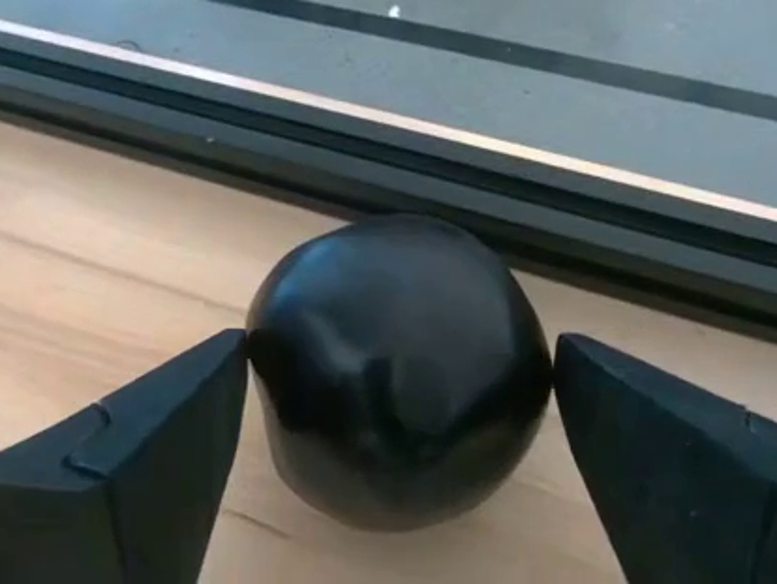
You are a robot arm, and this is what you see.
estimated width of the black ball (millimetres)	49
